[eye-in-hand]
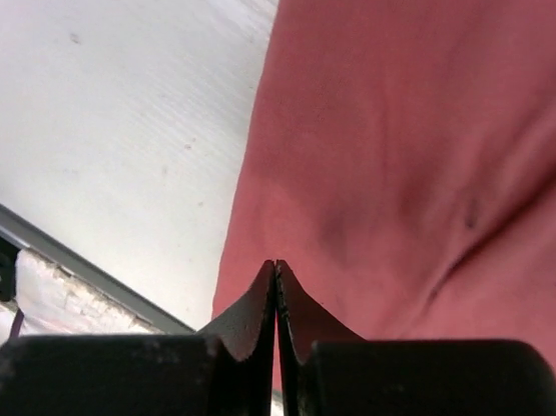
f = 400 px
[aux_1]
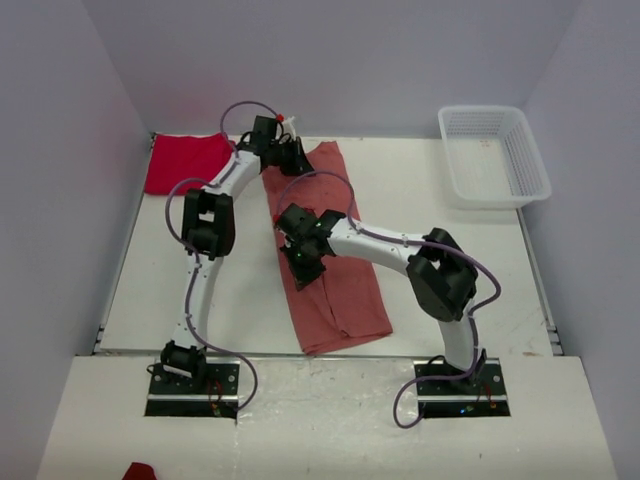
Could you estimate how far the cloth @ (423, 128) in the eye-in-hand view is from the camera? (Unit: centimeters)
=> 14.1 centimetres
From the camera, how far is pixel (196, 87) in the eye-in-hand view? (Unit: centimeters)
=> 16.1 centimetres
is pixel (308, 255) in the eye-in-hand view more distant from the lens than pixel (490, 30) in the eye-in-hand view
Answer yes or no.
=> yes
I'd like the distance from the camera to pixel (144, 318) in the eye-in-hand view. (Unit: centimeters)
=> 27.6 centimetres
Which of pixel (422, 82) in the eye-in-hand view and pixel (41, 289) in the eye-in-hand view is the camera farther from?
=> pixel (41, 289) in the eye-in-hand view
